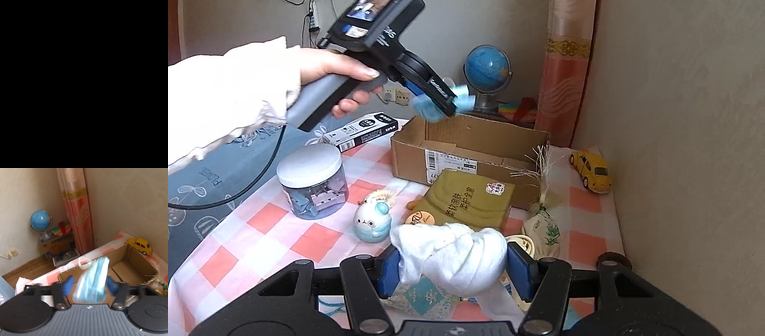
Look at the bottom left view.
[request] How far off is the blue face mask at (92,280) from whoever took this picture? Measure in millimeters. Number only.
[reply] 125
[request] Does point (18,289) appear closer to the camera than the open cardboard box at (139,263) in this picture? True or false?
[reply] false
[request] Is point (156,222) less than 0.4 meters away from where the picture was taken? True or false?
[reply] true
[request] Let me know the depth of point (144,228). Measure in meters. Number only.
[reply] 0.333
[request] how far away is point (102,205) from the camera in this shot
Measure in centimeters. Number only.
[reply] 53.8
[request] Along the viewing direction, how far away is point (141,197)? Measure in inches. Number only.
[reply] 10.9
